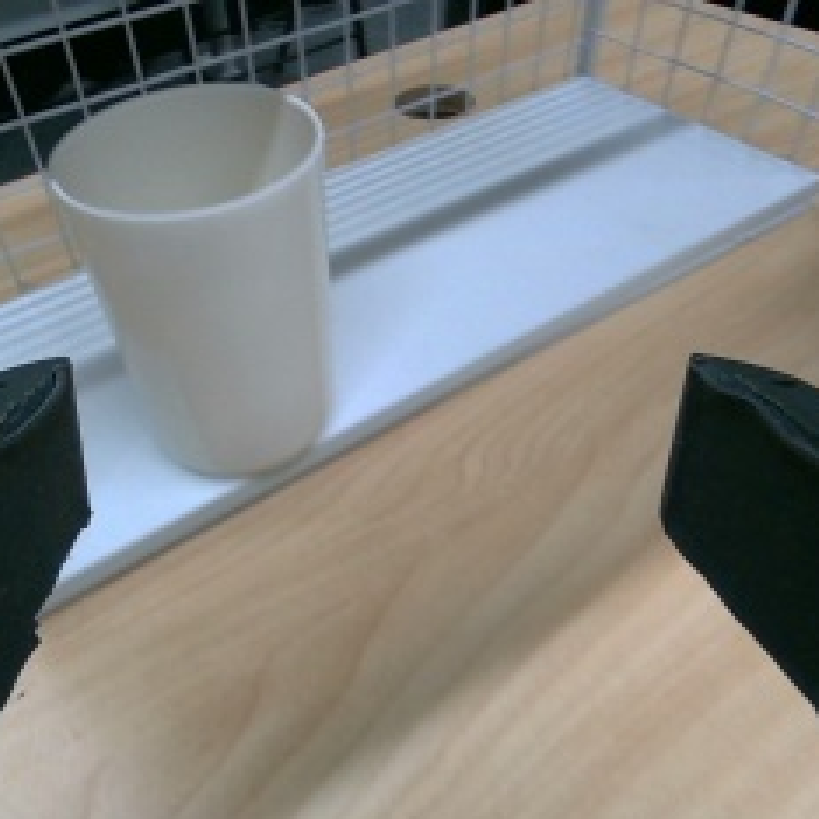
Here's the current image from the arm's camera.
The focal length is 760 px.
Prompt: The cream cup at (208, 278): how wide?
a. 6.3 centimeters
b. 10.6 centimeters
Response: a

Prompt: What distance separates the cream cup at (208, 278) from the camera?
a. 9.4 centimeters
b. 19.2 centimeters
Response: b

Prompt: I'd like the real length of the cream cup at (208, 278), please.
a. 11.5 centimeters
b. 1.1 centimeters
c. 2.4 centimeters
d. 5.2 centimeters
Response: a

